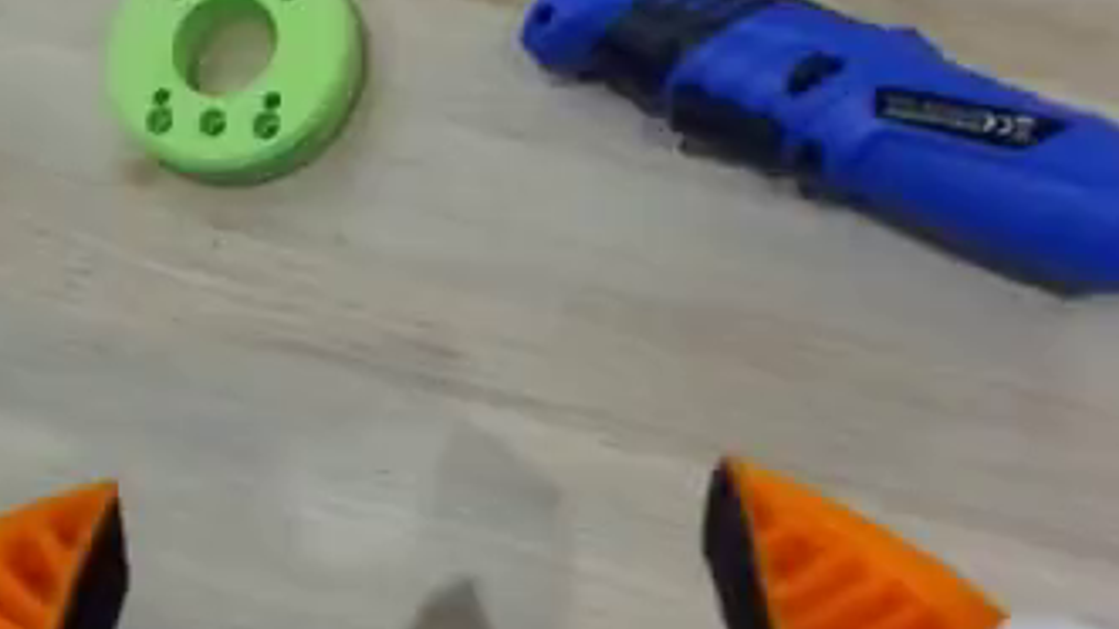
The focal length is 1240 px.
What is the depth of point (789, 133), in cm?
36.5
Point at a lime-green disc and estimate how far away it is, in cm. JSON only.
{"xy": [238, 55], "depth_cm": 44.4}
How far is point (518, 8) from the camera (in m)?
0.429
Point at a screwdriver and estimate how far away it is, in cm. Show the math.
Location: (863, 109)
Edge pixels: (869, 213), (939, 48)
Apparent span = sqrt((939 - 869)^2 + (213 - 48)^2) = 179 px
True span: about 5.1 cm
Depth = focal length * true span / apparent span = 1240 * 5.1 / 179 = 35.3 cm
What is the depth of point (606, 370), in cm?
40.2
